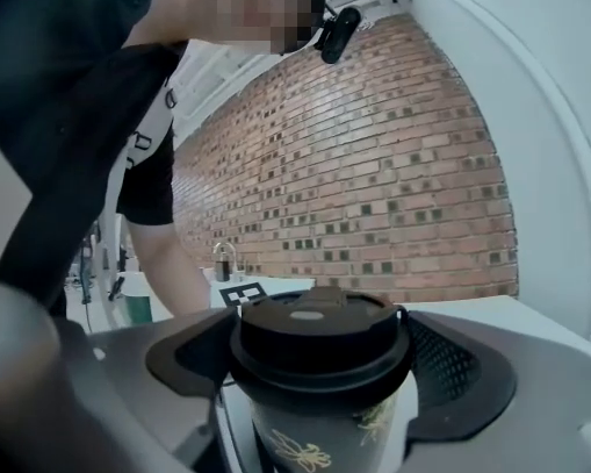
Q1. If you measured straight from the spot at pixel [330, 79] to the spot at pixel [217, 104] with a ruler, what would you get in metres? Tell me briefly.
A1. About 1.369 metres, straight-line.

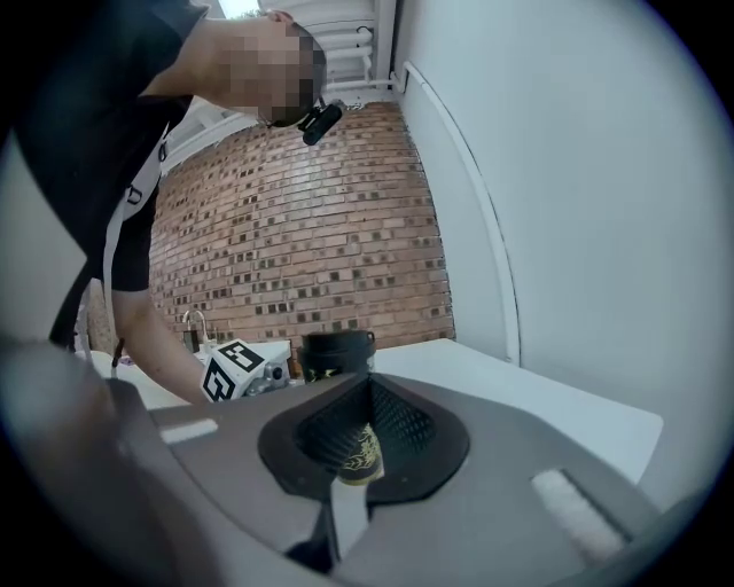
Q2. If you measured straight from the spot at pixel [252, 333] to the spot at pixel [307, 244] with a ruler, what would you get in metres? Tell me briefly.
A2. About 0.550 metres, straight-line.

